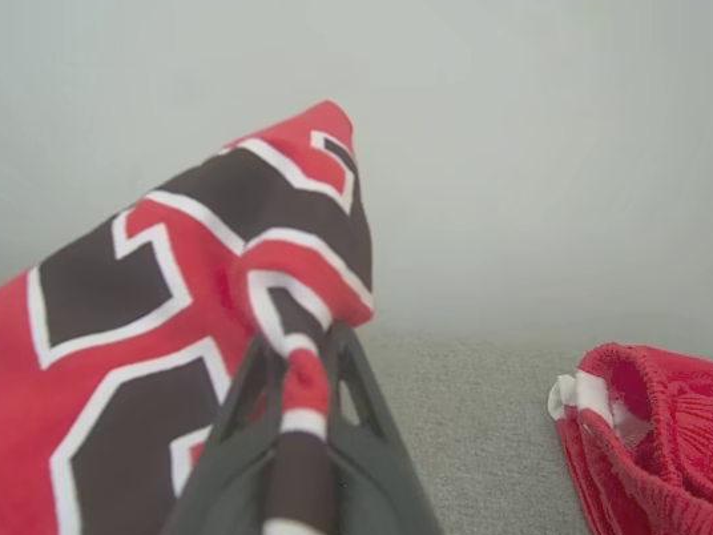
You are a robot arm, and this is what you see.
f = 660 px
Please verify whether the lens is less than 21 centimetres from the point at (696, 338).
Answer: No.
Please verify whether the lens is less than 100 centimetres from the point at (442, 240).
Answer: Yes.
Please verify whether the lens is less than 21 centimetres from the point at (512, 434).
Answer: No.
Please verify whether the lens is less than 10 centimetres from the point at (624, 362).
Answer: No.
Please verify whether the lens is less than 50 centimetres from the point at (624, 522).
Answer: Yes.
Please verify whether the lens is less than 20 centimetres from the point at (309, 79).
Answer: No.
